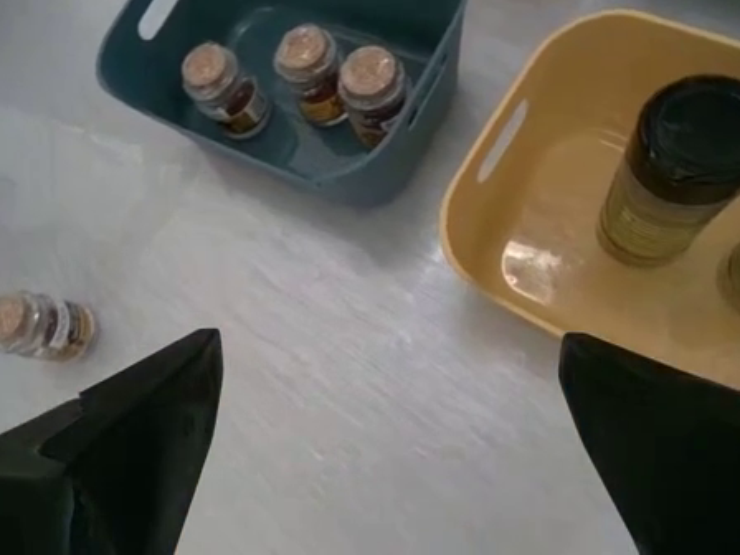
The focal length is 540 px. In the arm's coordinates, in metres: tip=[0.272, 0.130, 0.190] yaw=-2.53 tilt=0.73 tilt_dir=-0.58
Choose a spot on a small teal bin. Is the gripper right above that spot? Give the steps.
Small teal bin: at (390, 2)
Where the gripper would land: (475, 401)
Gap right in the picture ≈ -0.030 m
Gap up in the picture ≈ 0.236 m
Picture right, in the arm's axes = (cos(yaw), sin(yaw)) = (cos(-2.53), sin(-2.53)) = (-0.819, -0.574)
Picture up, in the arm's axes = (-sin(yaw), cos(yaw)) = (0.574, -0.819)
Move = gap right × picture right + gap up × picture up = -0.030 × (-0.819, -0.574) + 0.236 × (0.574, -0.819) = (0.160, -0.176) m
Target = tip + move = (0.272, 0.130) + (0.160, -0.176) = (0.432, -0.046) m
Length of the move = √(0.160² + (-0.176)²) = 0.238 m
Lined up (within 0.02 m)? 0.238 ≥ 0.02, so no
